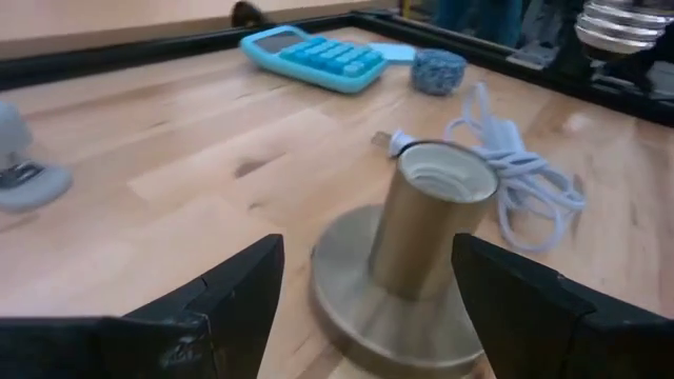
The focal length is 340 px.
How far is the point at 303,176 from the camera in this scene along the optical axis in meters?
0.247

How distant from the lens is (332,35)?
1.872 ft

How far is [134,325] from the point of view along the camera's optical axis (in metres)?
0.039

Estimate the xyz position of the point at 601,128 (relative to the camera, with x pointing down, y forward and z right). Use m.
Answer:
(-0.073, 0.386, 0.300)

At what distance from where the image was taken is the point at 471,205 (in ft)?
0.410

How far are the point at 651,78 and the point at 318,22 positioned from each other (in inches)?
19.27

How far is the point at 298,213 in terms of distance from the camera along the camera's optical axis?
8.48 inches

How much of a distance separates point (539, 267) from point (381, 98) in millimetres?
321

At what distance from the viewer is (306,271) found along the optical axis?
18.1 centimetres

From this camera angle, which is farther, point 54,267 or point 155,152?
point 155,152

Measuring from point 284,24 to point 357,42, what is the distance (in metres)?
0.120

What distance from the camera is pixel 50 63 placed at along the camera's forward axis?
0.309 meters

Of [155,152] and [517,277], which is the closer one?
[517,277]

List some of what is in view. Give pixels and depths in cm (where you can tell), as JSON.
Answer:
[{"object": "blue calculator", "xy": [311, 54], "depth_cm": 38.6}, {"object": "white coiled cable", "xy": [511, 174]}, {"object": "small blue ball", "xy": [436, 71], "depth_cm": 38.3}, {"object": "brass socket", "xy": [434, 216], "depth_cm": 12.9}]

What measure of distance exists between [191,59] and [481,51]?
0.428 metres

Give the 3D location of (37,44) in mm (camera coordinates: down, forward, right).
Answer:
(-154, 350, -313)

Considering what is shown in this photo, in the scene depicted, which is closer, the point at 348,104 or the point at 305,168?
the point at 305,168

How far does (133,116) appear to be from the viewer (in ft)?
0.933
